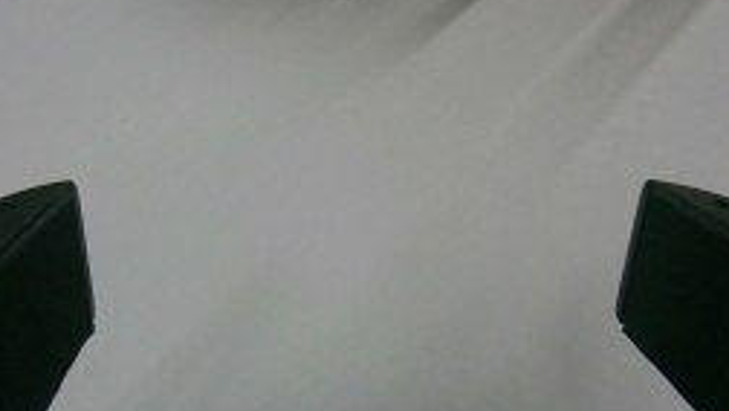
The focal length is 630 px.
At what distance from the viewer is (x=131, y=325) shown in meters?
0.16

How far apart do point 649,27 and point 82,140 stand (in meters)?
0.20

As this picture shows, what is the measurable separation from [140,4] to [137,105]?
3.68 inches

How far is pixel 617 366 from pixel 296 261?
8.1cm

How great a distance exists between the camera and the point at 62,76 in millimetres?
272

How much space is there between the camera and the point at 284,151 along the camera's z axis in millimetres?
203

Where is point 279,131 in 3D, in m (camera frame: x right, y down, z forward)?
(-0.029, -0.025, 0.211)

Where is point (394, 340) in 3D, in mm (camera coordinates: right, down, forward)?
(7, 31, 146)

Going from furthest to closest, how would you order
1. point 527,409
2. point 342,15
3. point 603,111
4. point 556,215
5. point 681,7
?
point 342,15 → point 681,7 → point 603,111 → point 556,215 → point 527,409

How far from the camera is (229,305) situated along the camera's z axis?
0.532 ft

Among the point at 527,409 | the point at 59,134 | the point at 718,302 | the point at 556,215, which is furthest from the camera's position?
the point at 59,134

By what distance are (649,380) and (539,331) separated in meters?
0.02

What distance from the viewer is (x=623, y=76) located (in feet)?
0.65

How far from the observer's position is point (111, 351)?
0.517 ft

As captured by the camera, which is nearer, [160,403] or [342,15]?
[160,403]

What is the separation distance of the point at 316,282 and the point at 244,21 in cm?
15.4

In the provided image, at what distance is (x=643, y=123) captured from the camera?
0.18m

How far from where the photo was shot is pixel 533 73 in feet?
0.68

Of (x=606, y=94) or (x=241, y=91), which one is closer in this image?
(x=606, y=94)

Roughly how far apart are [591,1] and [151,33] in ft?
0.60

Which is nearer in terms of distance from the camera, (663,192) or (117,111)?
(663,192)

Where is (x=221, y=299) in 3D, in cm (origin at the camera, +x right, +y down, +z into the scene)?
(-3.8, 2.5, 16.4)

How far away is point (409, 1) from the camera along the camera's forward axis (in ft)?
0.84
